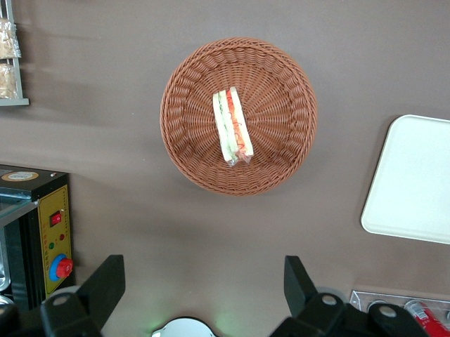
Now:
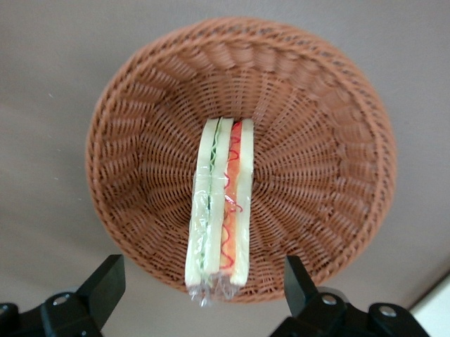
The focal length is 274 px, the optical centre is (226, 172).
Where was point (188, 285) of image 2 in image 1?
[227, 161]
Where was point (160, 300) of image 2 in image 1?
[221, 220]
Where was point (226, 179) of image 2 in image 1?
[230, 114]
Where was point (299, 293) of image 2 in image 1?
on the gripper
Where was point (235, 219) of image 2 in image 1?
[239, 128]
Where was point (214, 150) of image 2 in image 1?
[220, 105]
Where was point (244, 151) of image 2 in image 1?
[234, 100]
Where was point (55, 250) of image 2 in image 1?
[152, 206]
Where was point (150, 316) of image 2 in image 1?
[218, 235]
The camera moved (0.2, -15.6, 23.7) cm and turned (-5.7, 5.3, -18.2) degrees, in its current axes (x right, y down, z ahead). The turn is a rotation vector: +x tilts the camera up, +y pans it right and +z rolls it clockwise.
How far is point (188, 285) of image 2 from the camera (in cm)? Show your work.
Match in image 1: (227, 161)
Lens distortion: small
Without the rotation = (227, 161) rotated by (5.7, -5.3, 18.2) degrees = (210, 131)
Parallax in y = 131 − 285 = -154 px
Pixels from centre = 131 − 172 = -41 px
Depth = (focal length × move down − pixels from centre × move ahead) / parallax = (274 × (-15.6) − (-41) × 23.7) / (-154) = (-4274.4 − (-971.7)) / (-154) = -3302.7 / (-154) = 21.4 cm
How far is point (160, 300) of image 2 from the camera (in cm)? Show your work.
Match in image 1: (221, 220)
Lens distortion: small
Without the rotation = (221, 220) rotated by (5.7, -5.3, 18.2) degrees = (186, 185)
Parallax in y = 185 − 300 = -115 px
Pixels from centre = 185 − 172 = 13 px
Depth = (focal length × move down − pixels from centre × move ahead) / parallax = (274 × (-15.6) − 13 × 23.7) / (-115) = (-4274.4 − 308.1) / (-115) = -4582.5 / (-115) = 39.8 cm
